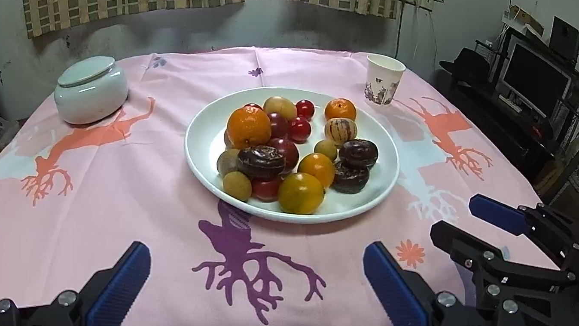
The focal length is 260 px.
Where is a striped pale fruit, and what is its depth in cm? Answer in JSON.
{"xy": [340, 130], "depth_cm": 31.0}
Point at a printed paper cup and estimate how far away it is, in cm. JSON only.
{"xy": [383, 79], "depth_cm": 38.8}
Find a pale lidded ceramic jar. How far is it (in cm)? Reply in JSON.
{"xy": [90, 94], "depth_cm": 34.4}
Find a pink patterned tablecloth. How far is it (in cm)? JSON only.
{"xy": [153, 195], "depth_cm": 26.8}
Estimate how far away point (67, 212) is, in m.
0.239
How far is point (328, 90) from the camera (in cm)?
46.1
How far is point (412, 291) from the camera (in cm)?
6.9
